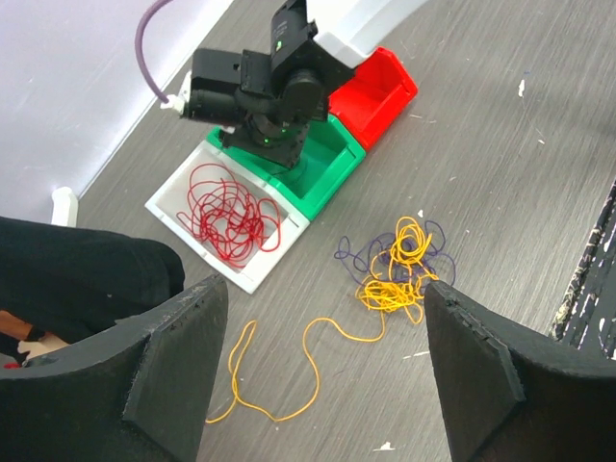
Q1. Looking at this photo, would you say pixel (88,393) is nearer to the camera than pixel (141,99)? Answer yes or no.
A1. yes

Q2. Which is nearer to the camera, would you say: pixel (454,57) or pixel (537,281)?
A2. pixel (537,281)

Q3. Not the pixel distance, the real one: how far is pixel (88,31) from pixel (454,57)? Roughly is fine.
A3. approx. 55 cm

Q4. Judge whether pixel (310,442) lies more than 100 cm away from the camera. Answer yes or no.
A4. no

